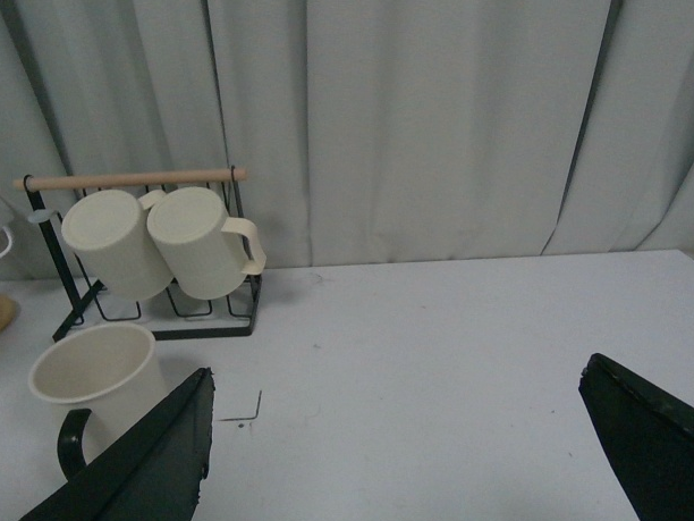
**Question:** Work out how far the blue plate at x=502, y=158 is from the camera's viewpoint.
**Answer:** I can't see the blue plate here.

**Question:** Along the optical axis, what's the offset from the white table at x=457, y=366 to the spot at x=665, y=248?
**Answer:** 197mm

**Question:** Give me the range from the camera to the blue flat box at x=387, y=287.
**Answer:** I can't find the blue flat box in this picture.

**Question:** How much is the distance from the spot at x=450, y=90 to the spot at x=658, y=112?
**Answer:** 246mm

